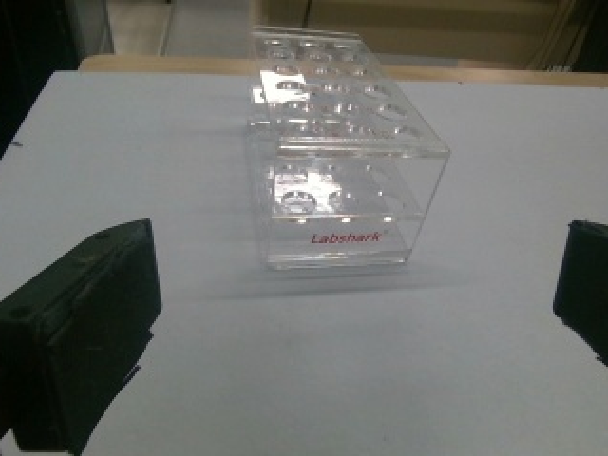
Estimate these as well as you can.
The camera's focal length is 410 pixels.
is the camera less than 10 centimetres away from point (323, 287) -> No
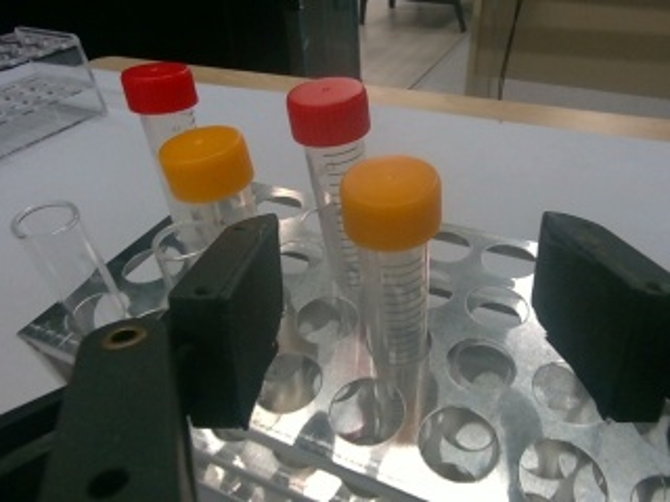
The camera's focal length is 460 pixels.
is the camera less than 100 centimetres away from point (206, 32) -> No
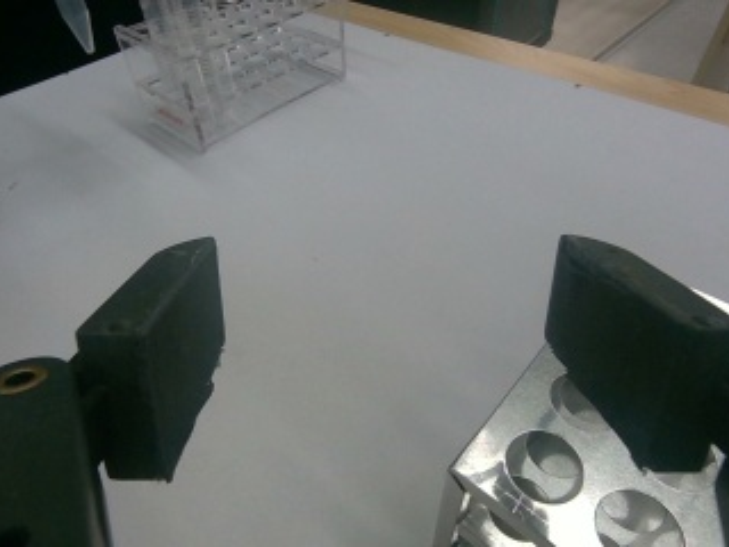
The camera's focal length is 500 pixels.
is the camera less than 19 centimetres away from point (326, 62) -> No
